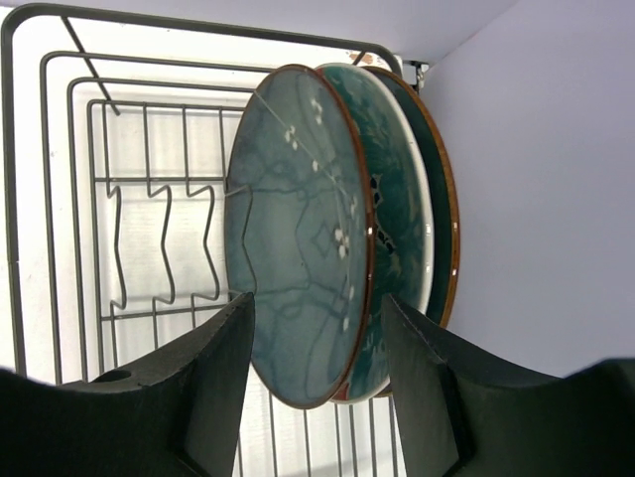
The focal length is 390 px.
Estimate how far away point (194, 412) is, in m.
0.076
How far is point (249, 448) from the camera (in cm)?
35.5
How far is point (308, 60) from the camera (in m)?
0.385
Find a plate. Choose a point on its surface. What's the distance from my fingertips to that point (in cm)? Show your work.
Where the fingertips would meet: pixel (316, 302), depth: about 14.9 cm
Plate: pixel (299, 206), depth: about 23.9 cm
Ahead = object depth - fingertip depth = 23.9 - 14.9 = 9.0 cm
Right of the fingertips: about -1.2 cm
Down from the fingertips: about -4.5 cm
Total distance = sqrt(ahead^2 + right^2 + down^2) = sqrt(9.0^2 + (-1.2)^2 + (-4.5)^2) = 10.1 cm
